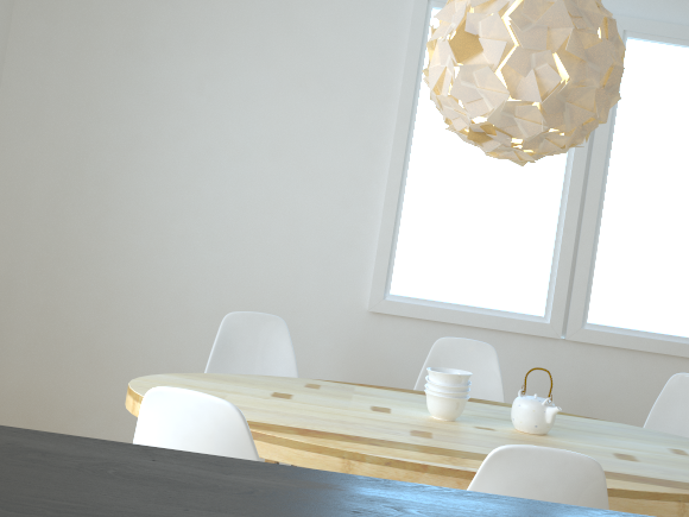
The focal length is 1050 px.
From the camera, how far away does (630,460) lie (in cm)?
320

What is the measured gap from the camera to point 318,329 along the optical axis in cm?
508

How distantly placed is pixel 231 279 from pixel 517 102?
94.0 inches

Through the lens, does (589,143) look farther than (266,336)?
Yes

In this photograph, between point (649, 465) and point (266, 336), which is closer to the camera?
point (649, 465)

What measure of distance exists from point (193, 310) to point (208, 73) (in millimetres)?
1135

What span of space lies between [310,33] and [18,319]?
1.93 metres

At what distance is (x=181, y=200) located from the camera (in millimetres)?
5098

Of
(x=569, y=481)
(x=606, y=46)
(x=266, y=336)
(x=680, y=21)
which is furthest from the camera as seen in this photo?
(x=680, y=21)

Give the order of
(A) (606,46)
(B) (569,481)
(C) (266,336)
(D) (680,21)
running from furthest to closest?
(D) (680,21)
(C) (266,336)
(A) (606,46)
(B) (569,481)

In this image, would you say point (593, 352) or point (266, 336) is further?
point (593, 352)

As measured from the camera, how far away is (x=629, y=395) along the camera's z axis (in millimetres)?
5006

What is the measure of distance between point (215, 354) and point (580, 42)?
1.94 meters

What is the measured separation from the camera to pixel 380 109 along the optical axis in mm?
5025

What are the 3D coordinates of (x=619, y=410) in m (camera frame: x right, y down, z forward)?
(1.32, 0.73, 5.01)

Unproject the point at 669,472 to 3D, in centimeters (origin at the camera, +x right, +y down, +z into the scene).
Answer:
(96, 64, 310)

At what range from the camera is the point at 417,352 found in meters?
5.06

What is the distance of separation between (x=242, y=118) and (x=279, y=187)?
1.23 feet

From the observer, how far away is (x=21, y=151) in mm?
5133

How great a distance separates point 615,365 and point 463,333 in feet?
2.46

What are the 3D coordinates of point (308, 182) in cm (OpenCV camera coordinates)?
(-17, -37, 506)

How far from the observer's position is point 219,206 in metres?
5.09

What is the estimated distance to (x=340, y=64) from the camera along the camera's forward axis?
503 cm
